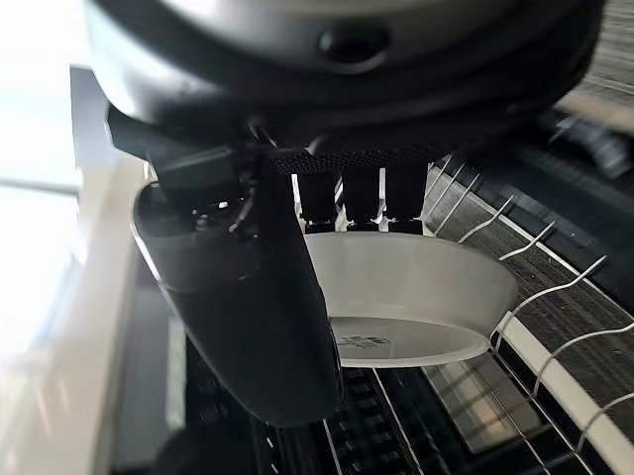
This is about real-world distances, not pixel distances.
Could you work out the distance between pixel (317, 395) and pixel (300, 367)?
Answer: The distance is about 0.5 in.
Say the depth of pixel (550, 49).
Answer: Around 1.6 in.
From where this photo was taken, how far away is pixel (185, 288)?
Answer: 2.3 in or so.
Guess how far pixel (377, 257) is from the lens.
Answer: The depth is 4.6 in.
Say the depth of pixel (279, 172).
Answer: 2.4 in, roughly.
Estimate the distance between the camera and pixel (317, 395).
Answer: 3.1 in.
